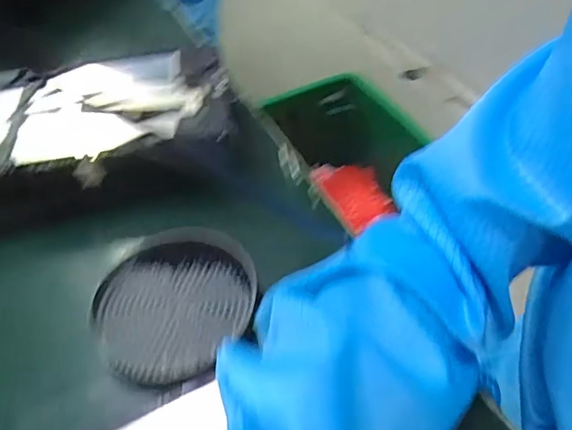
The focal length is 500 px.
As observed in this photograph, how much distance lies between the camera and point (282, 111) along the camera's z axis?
73.5 centimetres

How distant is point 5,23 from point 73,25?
91mm

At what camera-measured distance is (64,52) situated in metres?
0.78

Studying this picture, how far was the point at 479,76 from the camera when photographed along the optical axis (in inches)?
54.89

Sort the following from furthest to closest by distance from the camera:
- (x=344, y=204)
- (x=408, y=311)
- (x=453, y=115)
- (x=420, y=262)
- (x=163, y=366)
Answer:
(x=453, y=115) > (x=344, y=204) > (x=163, y=366) > (x=420, y=262) > (x=408, y=311)

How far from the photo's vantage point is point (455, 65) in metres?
1.42

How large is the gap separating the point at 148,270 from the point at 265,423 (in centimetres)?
22.4

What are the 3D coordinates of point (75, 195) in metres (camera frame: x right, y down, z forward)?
(-0.176, -0.017, 0.422)

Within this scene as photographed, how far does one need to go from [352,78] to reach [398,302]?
0.56 meters

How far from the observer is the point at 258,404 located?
0.626 ft

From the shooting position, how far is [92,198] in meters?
0.42

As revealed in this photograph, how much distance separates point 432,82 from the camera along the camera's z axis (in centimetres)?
137.8

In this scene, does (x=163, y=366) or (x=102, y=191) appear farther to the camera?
(x=102, y=191)

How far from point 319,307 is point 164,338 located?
151 millimetres

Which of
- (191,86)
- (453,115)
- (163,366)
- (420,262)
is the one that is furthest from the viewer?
(453,115)

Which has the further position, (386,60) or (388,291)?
(386,60)

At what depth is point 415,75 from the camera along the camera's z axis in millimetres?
1416

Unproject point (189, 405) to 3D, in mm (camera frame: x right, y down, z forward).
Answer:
(-58, 114, 303)

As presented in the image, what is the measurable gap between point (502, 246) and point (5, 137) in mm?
418

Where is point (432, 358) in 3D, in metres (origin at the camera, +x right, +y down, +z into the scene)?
(0.070, 0.068, 0.236)

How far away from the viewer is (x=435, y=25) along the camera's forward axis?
1.35m

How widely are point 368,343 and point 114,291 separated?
0.23 m

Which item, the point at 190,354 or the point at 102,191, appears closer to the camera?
the point at 190,354
